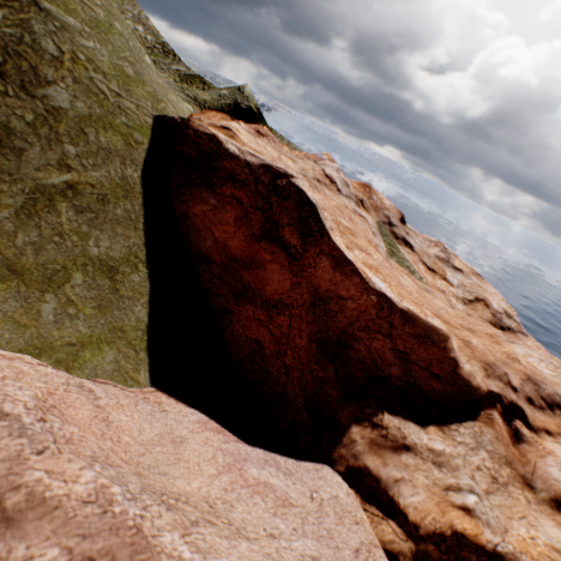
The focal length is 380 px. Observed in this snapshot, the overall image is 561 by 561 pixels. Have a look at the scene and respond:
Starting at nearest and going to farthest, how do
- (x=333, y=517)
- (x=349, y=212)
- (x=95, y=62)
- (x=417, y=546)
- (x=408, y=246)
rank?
(x=333, y=517) < (x=417, y=546) < (x=95, y=62) < (x=349, y=212) < (x=408, y=246)

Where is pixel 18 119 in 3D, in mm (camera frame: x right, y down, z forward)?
(-11680, -7171, 16602)

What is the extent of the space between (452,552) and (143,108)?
26.9 metres

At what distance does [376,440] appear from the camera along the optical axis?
19009 millimetres

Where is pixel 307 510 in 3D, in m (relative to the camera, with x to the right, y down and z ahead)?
(0.99, 8.64, 14.48)

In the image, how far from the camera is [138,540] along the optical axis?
9.21m

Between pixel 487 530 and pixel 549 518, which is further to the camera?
pixel 549 518

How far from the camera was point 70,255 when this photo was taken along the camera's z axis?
1631cm

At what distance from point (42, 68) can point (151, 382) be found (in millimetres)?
15873

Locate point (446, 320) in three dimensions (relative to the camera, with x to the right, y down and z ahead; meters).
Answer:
(11.70, 2.85, 27.67)

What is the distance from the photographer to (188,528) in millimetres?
10276

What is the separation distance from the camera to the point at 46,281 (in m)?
15.2

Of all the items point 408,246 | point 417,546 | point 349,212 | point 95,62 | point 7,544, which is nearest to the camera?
point 7,544

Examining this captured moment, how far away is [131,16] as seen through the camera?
48709mm

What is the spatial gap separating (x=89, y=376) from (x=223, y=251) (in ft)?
30.4

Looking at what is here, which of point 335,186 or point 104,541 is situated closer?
point 104,541

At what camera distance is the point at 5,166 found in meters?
15.7

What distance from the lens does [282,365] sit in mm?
19346

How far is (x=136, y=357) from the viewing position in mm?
16618

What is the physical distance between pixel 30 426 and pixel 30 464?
1267 millimetres

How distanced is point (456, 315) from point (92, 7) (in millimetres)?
31823

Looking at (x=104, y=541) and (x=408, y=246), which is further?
(x=408, y=246)

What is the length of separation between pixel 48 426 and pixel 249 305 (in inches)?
445
